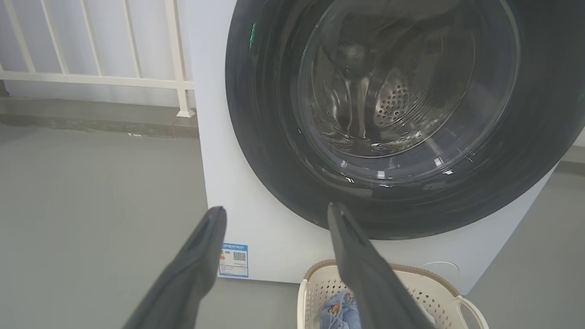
<question>Which of these is closer to the viewer: the spot at x=379, y=105 or the spot at x=180, y=90?</question>
<answer>the spot at x=379, y=105</answer>
<question>Estimate, in the real 3D scene, the distance from the spot at x=379, y=181 to the spot at x=135, y=49. (in inches)</question>
<answer>46.1 in</answer>
<question>Please tell me the depth of the spot at x=379, y=181 as seen from the camera. (in inches)</question>
<answer>18.2 in</answer>
